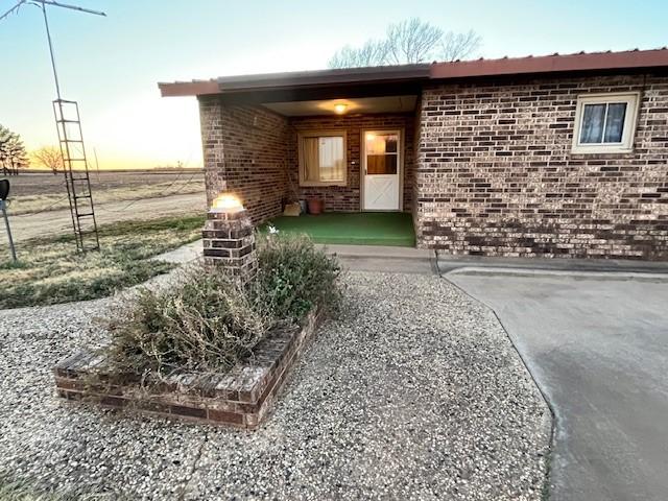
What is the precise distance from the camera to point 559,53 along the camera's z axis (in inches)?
186

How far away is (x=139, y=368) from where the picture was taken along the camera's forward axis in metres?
2.10

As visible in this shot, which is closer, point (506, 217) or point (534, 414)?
point (534, 414)

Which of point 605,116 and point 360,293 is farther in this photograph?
point 605,116

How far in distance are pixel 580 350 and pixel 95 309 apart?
4586 millimetres

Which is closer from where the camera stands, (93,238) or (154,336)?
(154,336)

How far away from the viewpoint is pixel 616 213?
5.41 meters

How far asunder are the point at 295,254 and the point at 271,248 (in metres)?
0.23

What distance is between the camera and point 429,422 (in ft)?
6.82

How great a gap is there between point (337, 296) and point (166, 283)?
2325 mm

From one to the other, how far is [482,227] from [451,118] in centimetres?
175

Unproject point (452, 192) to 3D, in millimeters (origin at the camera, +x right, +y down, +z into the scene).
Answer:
(1868, -914, 5738)

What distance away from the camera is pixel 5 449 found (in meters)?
1.90

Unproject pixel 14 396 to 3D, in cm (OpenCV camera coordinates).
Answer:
(-209, 95, 237)

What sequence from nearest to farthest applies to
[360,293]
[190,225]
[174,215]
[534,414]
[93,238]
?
[534,414] < [360,293] < [93,238] < [190,225] < [174,215]

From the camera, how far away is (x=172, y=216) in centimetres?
1126

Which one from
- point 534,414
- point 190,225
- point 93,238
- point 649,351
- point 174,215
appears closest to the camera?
point 534,414

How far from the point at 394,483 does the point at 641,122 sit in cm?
605

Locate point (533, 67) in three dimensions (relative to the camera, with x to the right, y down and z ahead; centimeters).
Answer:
(267, -244, 486)

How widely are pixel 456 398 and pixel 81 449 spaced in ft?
6.97

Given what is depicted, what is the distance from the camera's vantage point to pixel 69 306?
396 cm

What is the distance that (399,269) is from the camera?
518 centimetres

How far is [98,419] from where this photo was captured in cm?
211
